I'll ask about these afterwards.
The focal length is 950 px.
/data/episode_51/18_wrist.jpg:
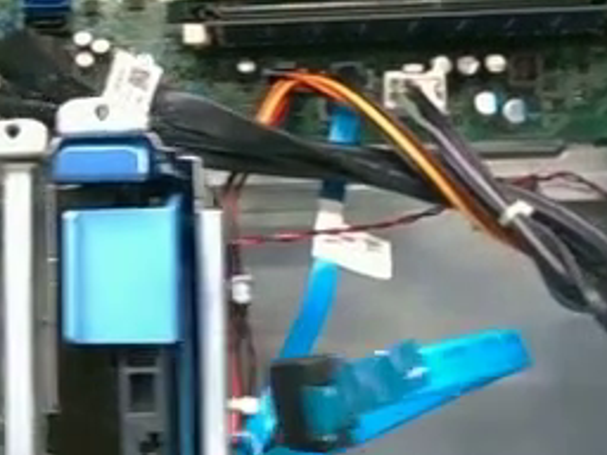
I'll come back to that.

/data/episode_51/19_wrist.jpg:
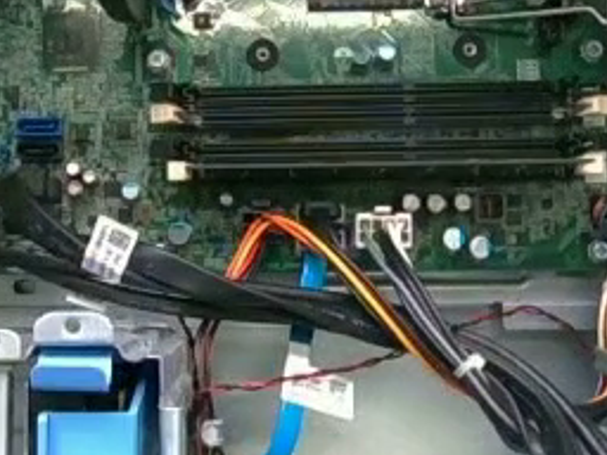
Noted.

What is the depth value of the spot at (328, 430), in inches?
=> 14.1 in.
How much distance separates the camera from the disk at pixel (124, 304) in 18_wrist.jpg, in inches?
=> 7.1 in.
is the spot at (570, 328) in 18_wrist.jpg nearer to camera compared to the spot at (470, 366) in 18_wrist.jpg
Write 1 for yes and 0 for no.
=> 0
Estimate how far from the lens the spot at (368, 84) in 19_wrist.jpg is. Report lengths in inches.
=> 13.5 in.
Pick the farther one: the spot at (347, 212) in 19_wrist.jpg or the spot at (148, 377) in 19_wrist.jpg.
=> The spot at (347, 212) in 19_wrist.jpg.
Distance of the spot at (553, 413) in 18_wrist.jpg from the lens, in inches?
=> 13.5 in.
